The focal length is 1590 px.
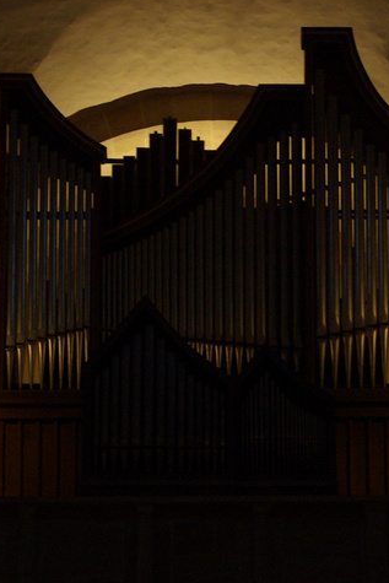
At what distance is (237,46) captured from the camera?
2116cm

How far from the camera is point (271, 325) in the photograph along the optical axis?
1673 cm

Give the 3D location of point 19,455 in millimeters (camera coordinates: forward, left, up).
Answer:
(17182, 1906, -1783)

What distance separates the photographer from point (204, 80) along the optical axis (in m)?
22.1

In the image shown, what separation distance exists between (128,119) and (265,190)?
5.18m

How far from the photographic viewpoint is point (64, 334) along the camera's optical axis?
17308mm

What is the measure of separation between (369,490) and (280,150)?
156 inches

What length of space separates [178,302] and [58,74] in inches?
194

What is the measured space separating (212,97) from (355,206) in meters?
5.56

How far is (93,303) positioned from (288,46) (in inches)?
217

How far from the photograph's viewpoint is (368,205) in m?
17.4

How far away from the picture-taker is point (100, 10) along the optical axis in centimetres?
1983

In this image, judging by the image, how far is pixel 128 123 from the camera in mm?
22404

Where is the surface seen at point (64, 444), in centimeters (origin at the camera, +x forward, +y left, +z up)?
(1716, 141, -166)

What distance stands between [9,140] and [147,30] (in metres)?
3.17

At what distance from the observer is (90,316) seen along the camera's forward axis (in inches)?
684

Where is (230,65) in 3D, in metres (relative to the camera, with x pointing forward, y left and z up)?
(21.68, -0.48, 3.03)

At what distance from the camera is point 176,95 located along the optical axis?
880 inches
